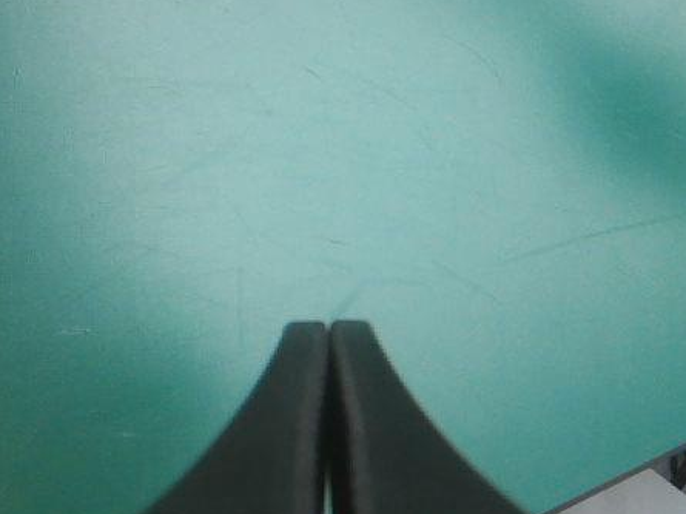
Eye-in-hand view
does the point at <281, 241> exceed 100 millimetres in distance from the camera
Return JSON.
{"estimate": true}
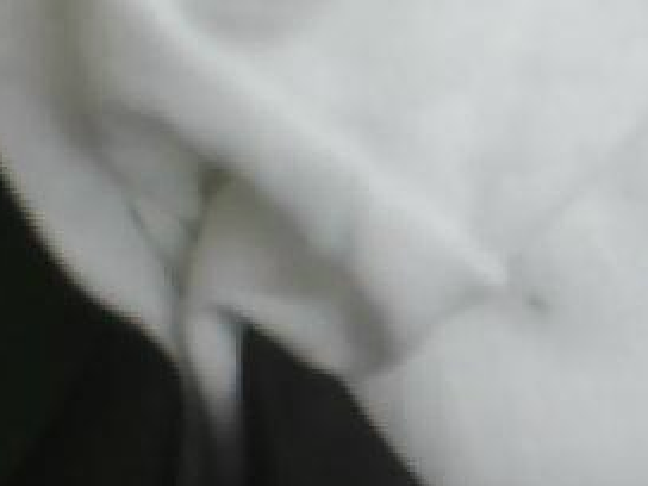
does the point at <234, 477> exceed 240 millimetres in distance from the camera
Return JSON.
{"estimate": false}
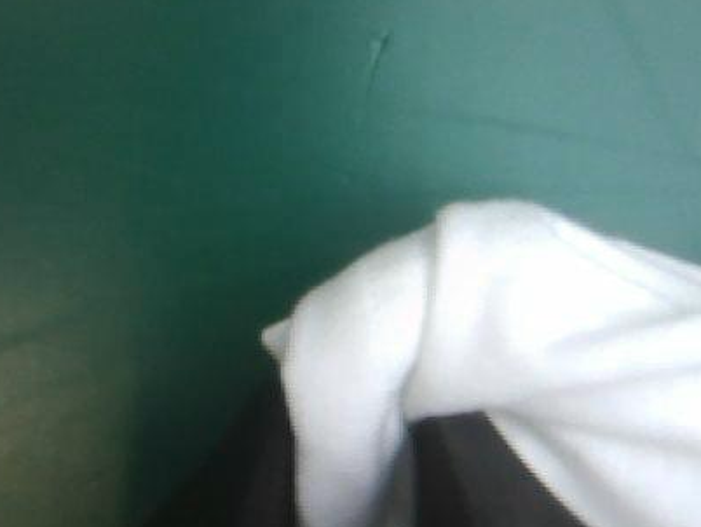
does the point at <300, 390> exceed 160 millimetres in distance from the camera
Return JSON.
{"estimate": false}
